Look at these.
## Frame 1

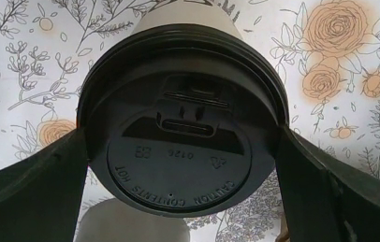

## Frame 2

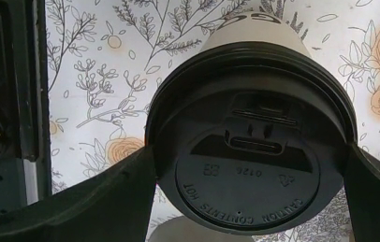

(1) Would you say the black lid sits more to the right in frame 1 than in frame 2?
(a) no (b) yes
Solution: a
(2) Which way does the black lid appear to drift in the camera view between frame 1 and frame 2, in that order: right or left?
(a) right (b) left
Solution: a
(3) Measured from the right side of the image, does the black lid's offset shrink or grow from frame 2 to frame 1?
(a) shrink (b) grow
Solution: b
